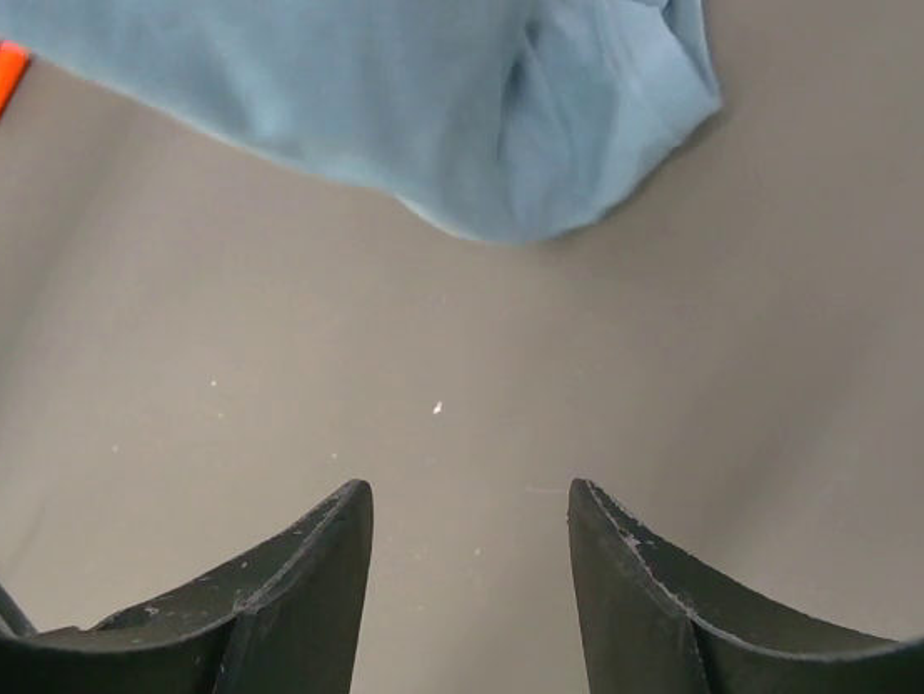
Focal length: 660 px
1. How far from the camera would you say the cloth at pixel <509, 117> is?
About 30.3 centimetres
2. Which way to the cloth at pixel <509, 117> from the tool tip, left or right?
Right
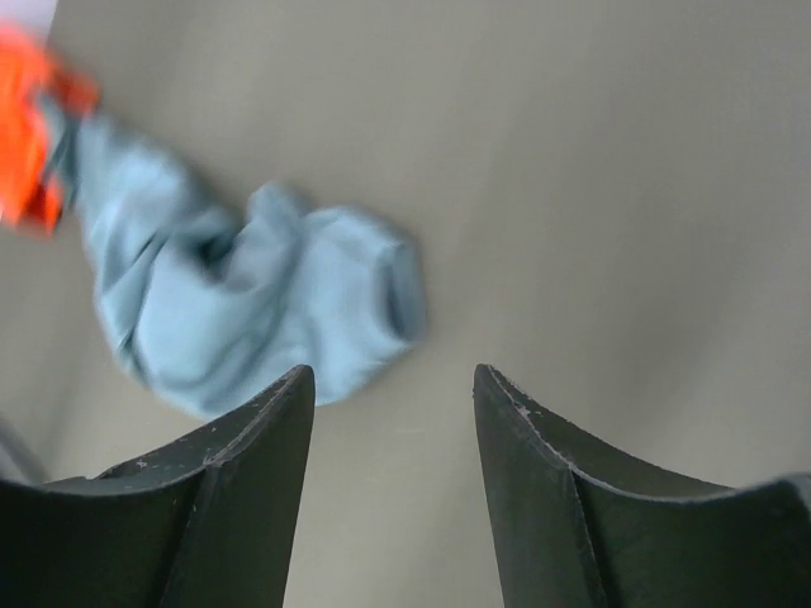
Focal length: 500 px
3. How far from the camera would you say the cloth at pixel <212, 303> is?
About 33.5 centimetres
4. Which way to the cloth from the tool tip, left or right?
Left
